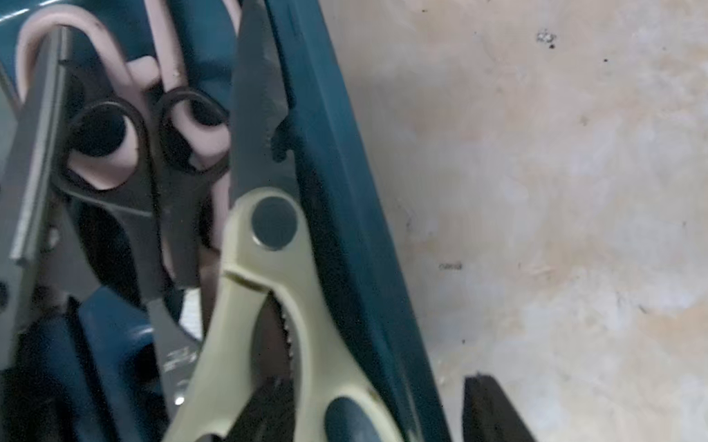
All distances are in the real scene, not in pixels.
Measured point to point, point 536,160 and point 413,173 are 1.7 in apart.
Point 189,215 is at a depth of 5.8 in.
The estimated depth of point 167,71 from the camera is 6.1 in.
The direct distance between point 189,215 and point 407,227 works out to 2.8 in.
